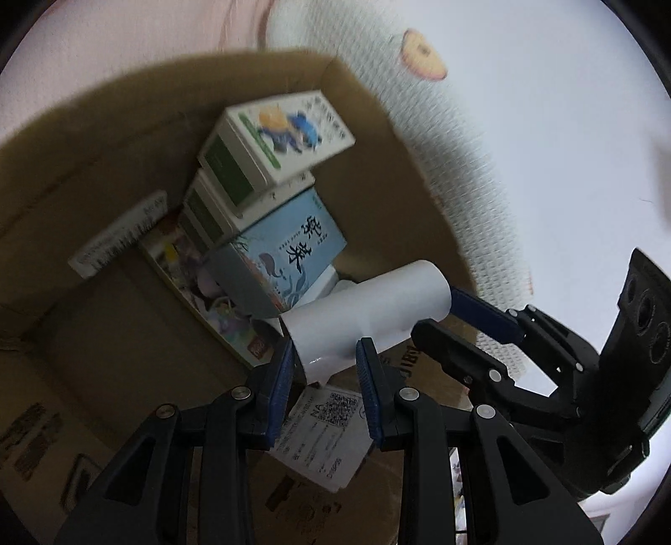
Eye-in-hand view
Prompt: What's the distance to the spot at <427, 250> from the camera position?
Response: 199mm

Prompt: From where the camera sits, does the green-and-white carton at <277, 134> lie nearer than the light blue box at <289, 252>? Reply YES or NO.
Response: YES

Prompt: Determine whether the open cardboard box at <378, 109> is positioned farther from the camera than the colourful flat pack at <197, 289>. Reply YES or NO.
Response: NO

